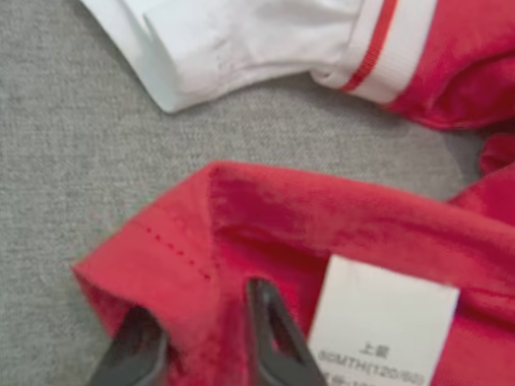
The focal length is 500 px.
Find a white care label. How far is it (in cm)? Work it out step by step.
Location: (380, 338)
Opposite edges: (310, 326), (438, 361)
Apparent span = √((438 − 310)² + (361 − 326)²) = 133 px
True span ≈ 2.7 cm
Distance = focal length × true span ÷ apparent span = 500 × 2.7 ÷ 133 = 10.2 cm
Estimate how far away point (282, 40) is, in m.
0.122
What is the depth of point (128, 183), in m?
0.115
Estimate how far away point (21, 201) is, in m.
0.107
